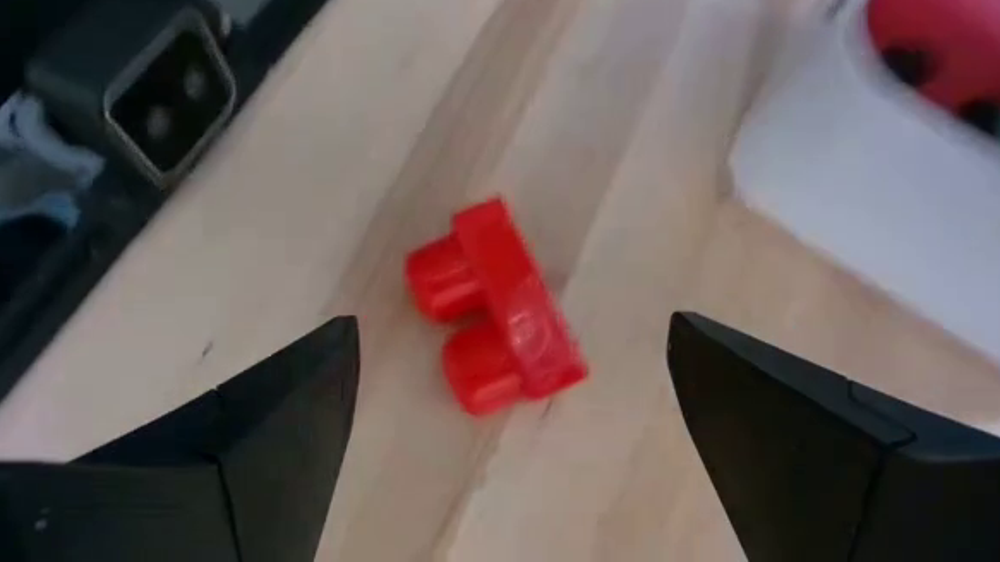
the lone red block @ [494, 331] less than 10cm from the end effector fingertips

yes

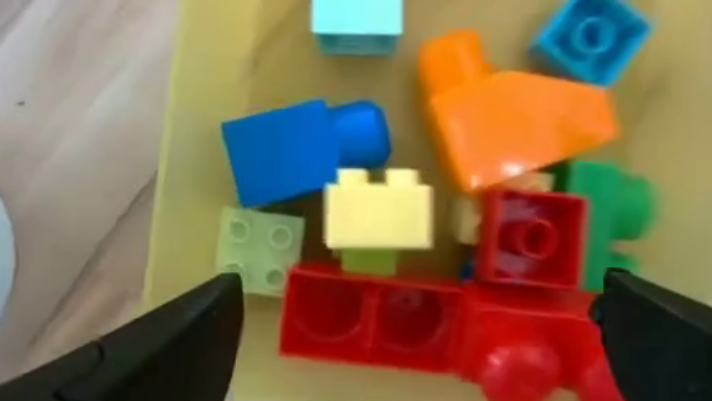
the orange wedge block @ [515, 121] less than 4cm from the end effector fingertips

no

